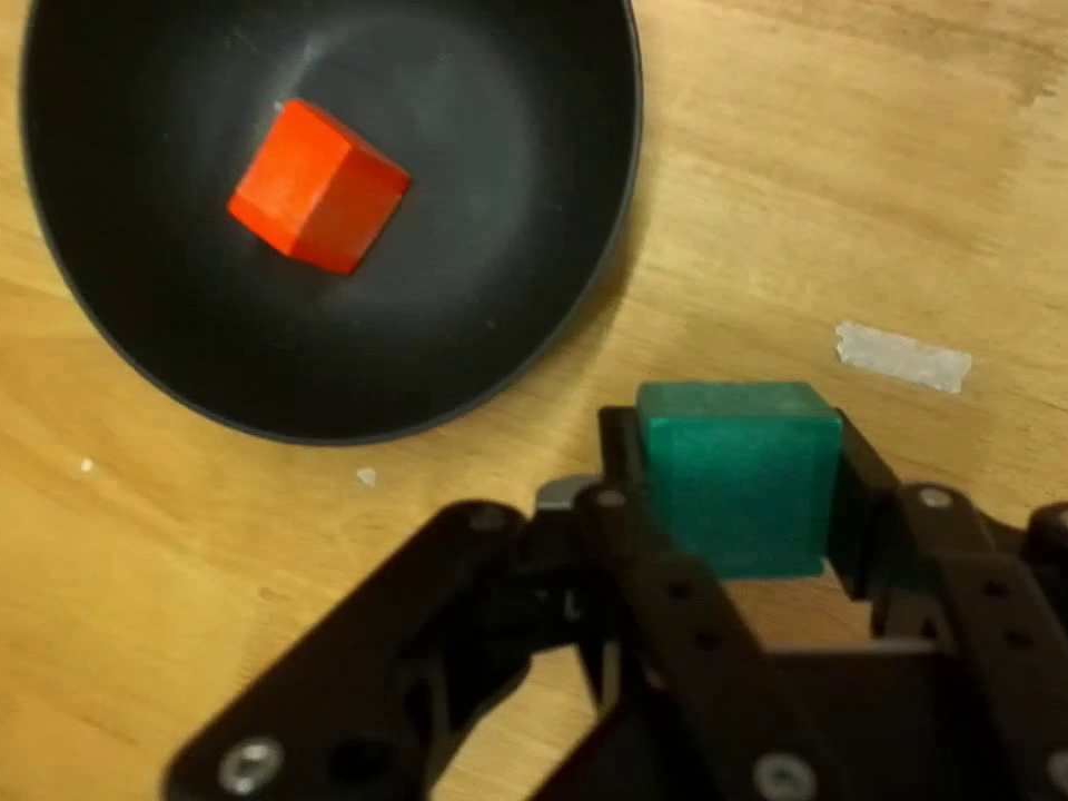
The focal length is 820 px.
The width across the orange block at 313,184 works out to 1.7 inches.
As for the green block at 739,491 and the bowl, the farther away is the bowl.
As far as I can tell, the orange block at 313,184 is 9.2 inches from the camera.
A straight line from the orange block at 313,184 to the green block at 739,491 would be 6.2 inches long.
